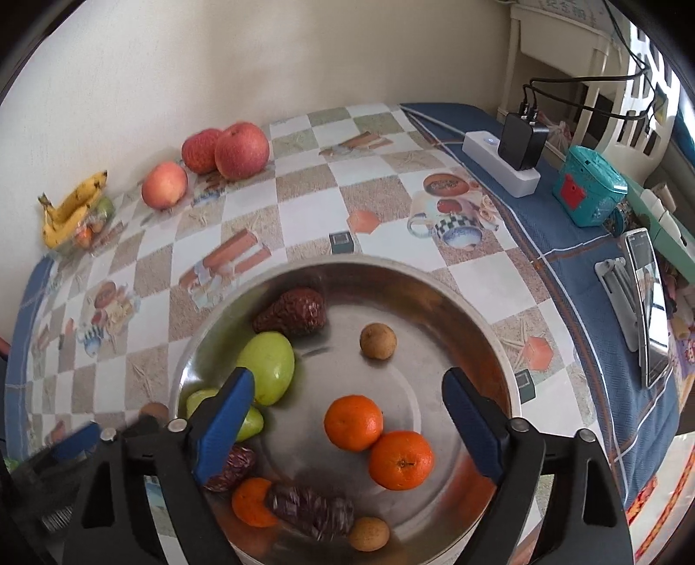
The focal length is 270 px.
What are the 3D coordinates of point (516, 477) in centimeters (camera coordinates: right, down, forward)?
(4.2, 4.4, 4.4)

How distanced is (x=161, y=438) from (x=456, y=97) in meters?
0.62

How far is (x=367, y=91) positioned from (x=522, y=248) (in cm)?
37.5

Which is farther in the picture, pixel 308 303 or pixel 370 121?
pixel 370 121

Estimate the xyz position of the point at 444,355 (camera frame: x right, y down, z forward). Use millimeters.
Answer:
(68, 40, 173)

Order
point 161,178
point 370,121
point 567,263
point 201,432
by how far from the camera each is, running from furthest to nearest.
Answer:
1. point 370,121
2. point 161,178
3. point 567,263
4. point 201,432

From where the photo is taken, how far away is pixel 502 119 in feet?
1.24

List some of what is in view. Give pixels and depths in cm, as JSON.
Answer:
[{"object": "steel bowl", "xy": [427, 326], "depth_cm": 18.1}, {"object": "dark wrinkled fruit", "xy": [292, 312], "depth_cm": 17.3}]

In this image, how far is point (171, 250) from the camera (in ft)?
0.81

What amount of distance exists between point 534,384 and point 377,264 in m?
0.15

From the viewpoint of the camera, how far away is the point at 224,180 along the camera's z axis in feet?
1.02

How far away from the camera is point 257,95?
32.8 centimetres

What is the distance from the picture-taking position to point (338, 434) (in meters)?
0.14

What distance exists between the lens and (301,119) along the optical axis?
14.05 inches

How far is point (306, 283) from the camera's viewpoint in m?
0.19

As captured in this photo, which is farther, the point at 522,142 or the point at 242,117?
the point at 242,117

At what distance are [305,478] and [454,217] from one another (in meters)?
0.25

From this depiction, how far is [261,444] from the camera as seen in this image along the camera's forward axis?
0.520 ft
